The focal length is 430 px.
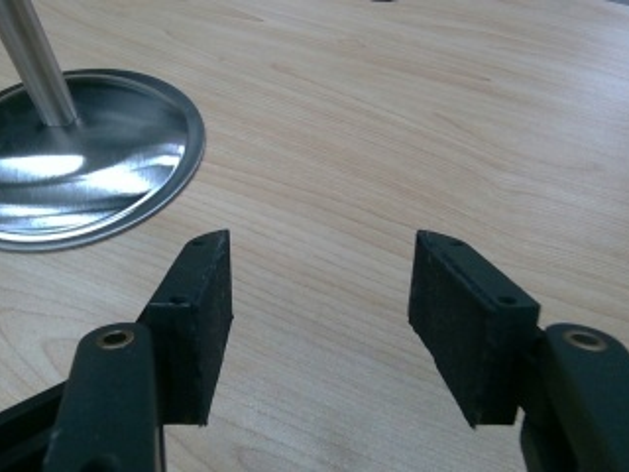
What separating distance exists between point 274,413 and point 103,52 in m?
0.273

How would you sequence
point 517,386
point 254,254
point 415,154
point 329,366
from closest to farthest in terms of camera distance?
point 517,386
point 329,366
point 254,254
point 415,154

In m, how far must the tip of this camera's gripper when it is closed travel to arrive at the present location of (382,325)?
0.082

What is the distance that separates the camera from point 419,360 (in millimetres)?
176

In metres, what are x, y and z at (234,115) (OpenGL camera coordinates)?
(-0.049, 0.075, -0.261)

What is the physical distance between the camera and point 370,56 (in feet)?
1.030

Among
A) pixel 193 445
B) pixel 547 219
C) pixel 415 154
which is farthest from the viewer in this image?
pixel 415 154

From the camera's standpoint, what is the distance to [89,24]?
0.313 m

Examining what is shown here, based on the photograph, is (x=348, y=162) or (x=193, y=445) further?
(x=348, y=162)

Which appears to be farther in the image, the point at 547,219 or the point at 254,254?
the point at 547,219

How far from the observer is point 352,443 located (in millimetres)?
154

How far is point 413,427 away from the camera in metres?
0.160

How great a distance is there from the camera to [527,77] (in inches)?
12.28

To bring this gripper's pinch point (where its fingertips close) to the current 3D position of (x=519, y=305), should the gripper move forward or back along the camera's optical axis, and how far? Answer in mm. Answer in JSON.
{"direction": "back", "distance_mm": 40}

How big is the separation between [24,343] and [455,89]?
11.33 inches

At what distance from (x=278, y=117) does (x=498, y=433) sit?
7.87 inches

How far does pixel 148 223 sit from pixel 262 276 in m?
0.064

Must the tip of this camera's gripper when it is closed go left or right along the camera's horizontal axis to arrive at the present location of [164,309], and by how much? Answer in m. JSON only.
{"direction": "left", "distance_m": 0.027}

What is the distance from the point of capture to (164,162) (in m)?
0.226

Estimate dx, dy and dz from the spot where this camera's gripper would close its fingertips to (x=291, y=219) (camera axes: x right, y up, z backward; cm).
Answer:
(-1.3, 1.5, -10.2)

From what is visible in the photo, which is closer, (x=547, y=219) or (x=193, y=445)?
(x=193, y=445)

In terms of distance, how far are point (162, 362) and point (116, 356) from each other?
11 mm

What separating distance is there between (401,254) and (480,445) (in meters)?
0.085

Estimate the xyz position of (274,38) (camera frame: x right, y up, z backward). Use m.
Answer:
(-0.031, 0.149, -0.320)

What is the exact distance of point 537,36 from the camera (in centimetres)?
35.0

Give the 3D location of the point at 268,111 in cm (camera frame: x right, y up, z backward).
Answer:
(-2.9, 7.8, -26.6)

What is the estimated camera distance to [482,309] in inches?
2.95
